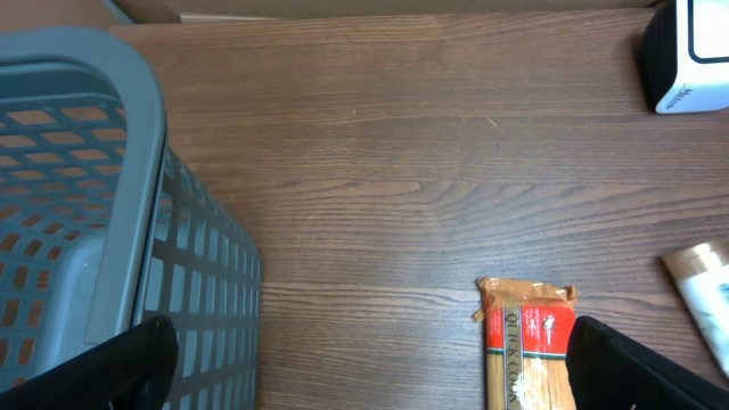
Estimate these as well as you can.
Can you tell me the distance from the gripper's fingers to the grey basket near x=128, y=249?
11.1 cm.
